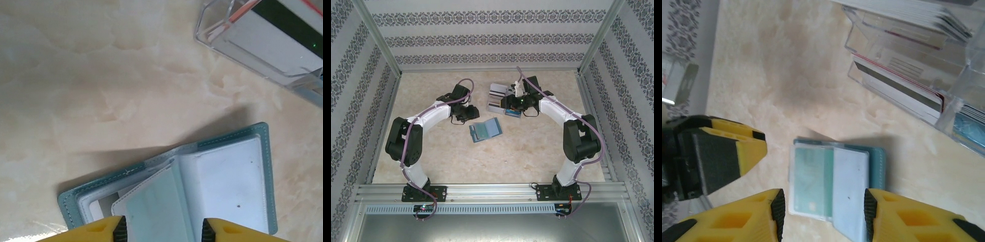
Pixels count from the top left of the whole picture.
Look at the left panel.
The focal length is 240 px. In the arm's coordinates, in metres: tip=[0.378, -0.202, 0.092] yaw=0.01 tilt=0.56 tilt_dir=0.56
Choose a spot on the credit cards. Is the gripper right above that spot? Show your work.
Credit cards: pixel (278, 40)
Where the gripper would land: (114, 178)
Gap right in the image ≈ 0.104 m
Gap up in the image ≈ 0.089 m
Image right, in the arm's axes = (cos(yaw), sin(yaw)) = (cos(0.01), sin(0.01)) = (1.000, 0.010)
Image up, in the arm's axes = (-sin(yaw), cos(yaw)) = (-0.010, 1.000)
Move = gap right * image right + gap up * image up = 0.104 * (1.000, 0.010) + 0.089 * (-0.010, 1.000) = (0.103, 0.090) m
Target = tip + move = (0.378, -0.202) + (0.103, 0.090) = (0.481, -0.112) m
Distance to move = sqrt(0.103^2 + 0.090^2) = 0.137 m
Lined up (within 0.02 m)? 0.137 >= 0.02, so no
